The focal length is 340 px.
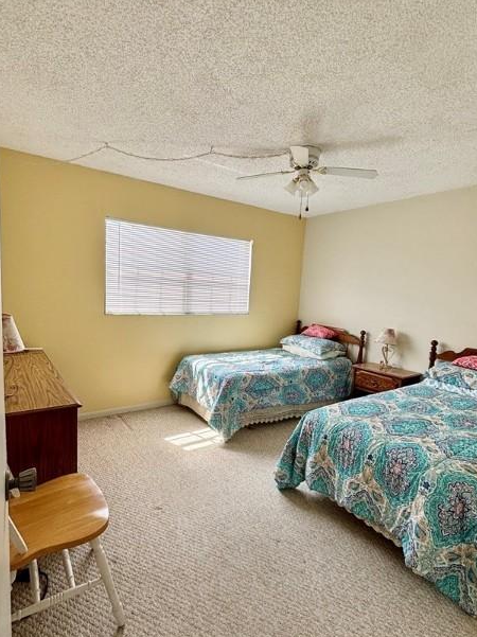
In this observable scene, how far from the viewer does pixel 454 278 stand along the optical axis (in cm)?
348

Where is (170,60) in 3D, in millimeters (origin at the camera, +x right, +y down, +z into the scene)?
(-331, -1219, 1643)

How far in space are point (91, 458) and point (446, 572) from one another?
2.34 m

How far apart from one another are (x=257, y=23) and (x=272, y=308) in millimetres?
3480

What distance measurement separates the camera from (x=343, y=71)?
172 cm

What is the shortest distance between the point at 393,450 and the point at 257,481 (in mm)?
1064

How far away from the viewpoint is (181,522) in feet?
6.59

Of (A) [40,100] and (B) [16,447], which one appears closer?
(B) [16,447]

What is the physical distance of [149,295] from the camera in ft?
11.9

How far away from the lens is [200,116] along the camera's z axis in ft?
7.04

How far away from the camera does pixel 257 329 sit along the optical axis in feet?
15.1

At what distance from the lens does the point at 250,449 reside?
3009 mm

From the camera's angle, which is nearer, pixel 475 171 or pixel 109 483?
pixel 109 483

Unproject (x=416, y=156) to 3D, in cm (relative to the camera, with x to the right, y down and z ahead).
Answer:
(131, -121, 270)

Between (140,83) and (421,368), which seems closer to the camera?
(140,83)

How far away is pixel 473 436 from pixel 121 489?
2220 mm

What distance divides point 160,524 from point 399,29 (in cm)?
267

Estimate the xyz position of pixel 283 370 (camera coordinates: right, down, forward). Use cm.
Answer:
(44, 53, 350)

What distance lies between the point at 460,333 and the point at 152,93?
3325 mm

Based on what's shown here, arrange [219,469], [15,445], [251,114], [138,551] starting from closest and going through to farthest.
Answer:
1. [15,445]
2. [138,551]
3. [251,114]
4. [219,469]

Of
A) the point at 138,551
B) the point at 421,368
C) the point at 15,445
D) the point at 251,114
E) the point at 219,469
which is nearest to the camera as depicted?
the point at 15,445

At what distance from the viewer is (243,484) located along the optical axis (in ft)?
8.08

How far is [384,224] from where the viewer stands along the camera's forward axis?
13.1 feet
